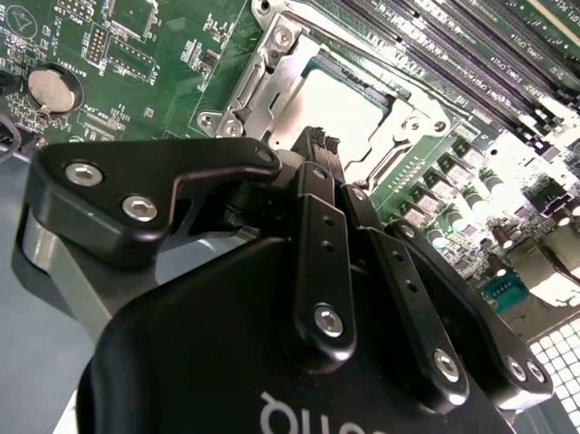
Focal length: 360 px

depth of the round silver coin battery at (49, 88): 0.161 m.
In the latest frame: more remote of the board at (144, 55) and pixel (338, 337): The board at (144, 55).
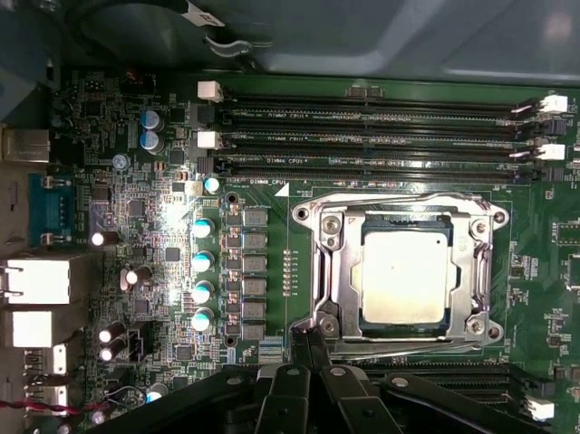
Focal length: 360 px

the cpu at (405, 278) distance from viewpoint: 0.164 m.
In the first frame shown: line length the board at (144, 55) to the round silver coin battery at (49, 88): 0.047 m.
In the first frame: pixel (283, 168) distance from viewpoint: 0.131 m.
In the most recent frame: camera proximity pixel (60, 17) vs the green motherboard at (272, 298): Pixel (60, 17).
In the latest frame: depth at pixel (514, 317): 0.176 m.
